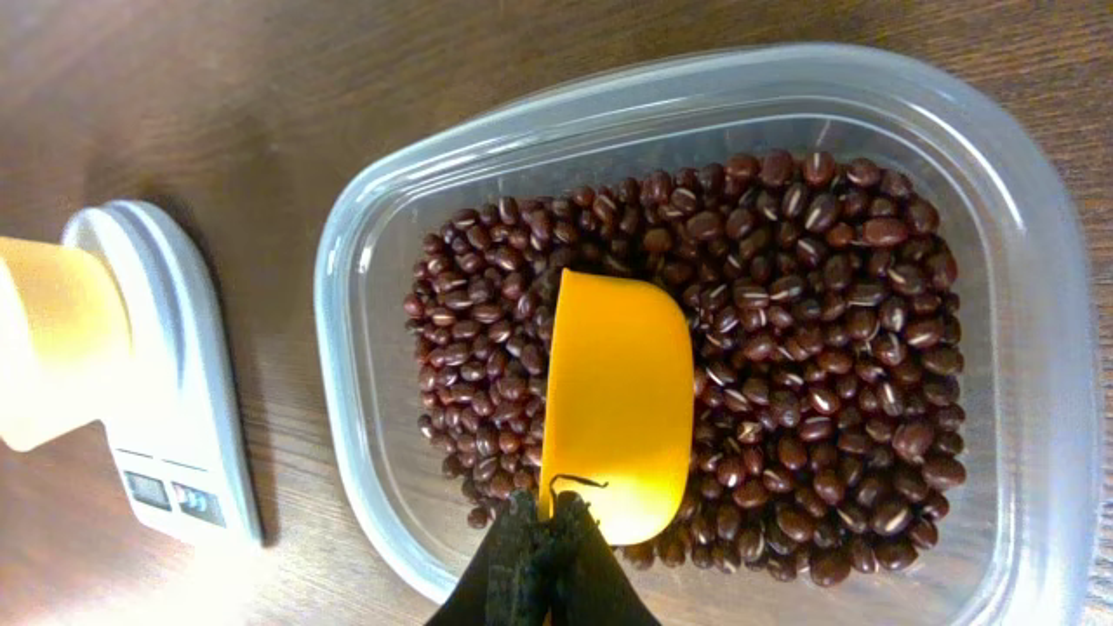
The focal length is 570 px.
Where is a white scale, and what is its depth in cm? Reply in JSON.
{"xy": [179, 459], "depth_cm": 33.9}
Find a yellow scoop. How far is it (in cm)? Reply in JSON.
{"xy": [619, 362], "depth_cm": 11.3}
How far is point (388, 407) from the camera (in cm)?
17.1
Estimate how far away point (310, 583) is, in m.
0.32
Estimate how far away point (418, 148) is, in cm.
12.9
